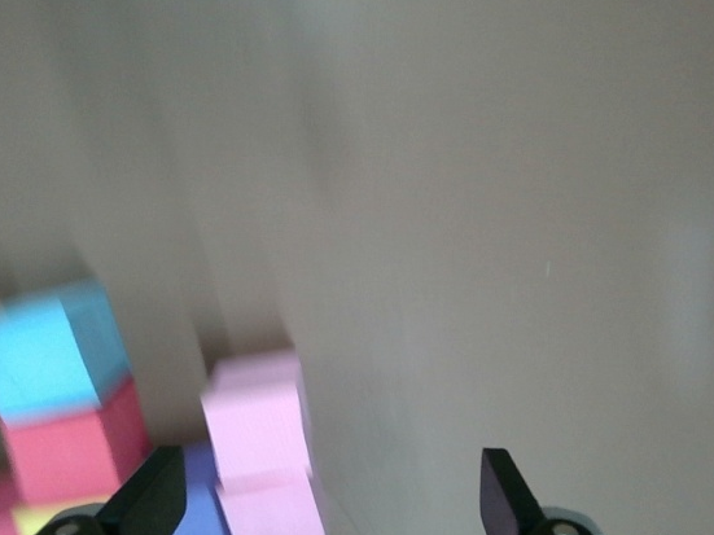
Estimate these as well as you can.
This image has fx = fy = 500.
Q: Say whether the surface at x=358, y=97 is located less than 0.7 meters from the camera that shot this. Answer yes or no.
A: Yes
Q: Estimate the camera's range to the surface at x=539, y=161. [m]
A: ~0.364 meters
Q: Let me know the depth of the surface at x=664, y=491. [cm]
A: ~42.7 centimeters
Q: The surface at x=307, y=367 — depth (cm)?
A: ~37.5 centimeters
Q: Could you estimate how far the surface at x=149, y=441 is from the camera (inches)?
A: ~14.7 inches
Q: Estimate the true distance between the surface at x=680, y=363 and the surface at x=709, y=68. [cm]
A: ~22.9 centimeters
